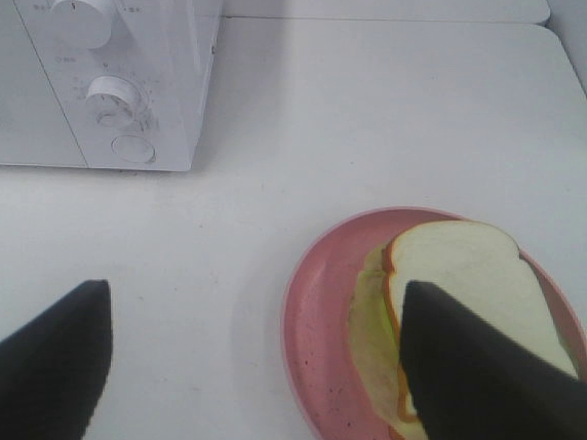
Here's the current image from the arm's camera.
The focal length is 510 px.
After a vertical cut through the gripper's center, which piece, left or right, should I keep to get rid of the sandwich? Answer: left
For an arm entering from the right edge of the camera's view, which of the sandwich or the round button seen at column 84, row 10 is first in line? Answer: the sandwich
